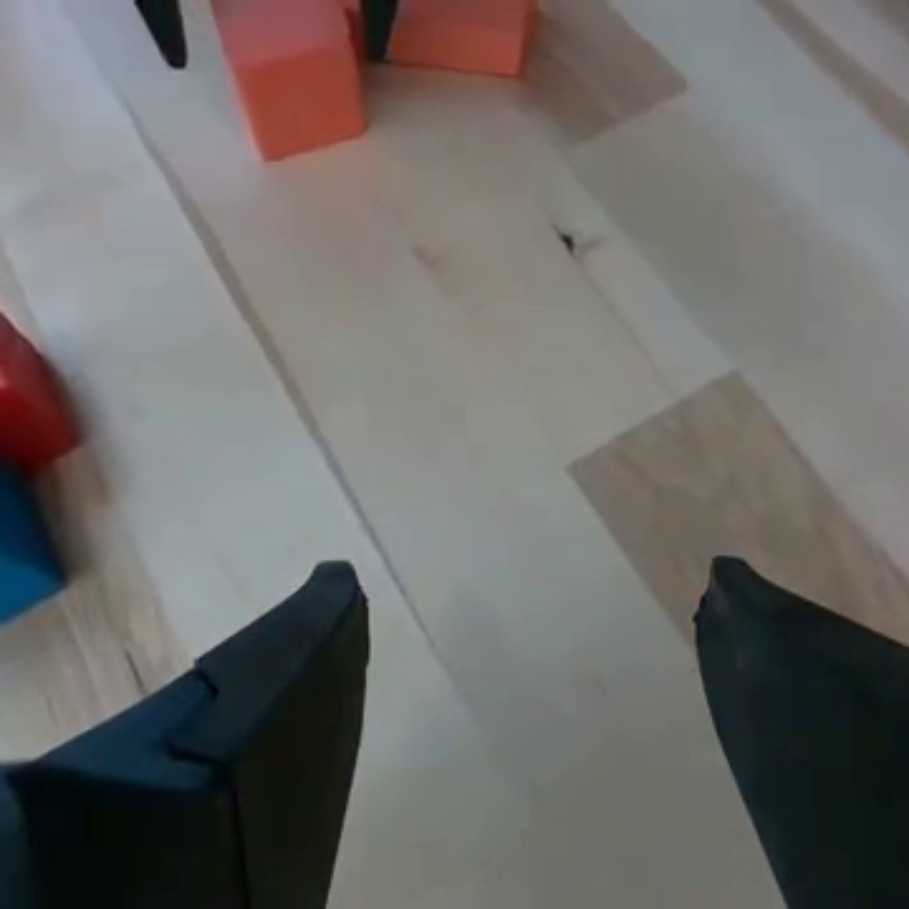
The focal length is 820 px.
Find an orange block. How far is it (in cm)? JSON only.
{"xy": [286, 36], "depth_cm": 18.9}
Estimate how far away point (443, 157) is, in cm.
21.0
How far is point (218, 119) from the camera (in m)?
0.218
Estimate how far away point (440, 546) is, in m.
0.170
